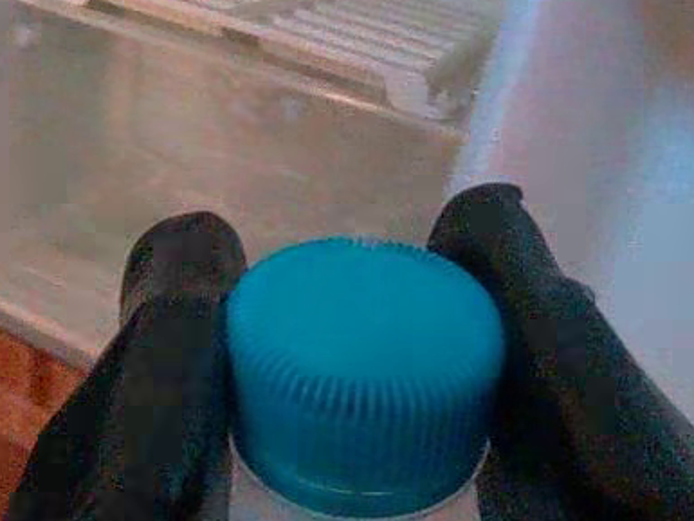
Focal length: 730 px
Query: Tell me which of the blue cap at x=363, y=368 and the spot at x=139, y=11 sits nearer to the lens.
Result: The blue cap at x=363, y=368 is nearer the lens.
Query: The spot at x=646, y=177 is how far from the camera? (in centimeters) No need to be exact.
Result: It's about 23 cm away.
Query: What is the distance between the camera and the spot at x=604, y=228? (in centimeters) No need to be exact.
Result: Depth: 24 cm.
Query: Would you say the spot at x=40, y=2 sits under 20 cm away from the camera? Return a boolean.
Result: False
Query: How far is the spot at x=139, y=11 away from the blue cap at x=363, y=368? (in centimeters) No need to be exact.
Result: Just about 48 cm.
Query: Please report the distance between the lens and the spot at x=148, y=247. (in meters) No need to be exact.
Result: 0.09 m or so.
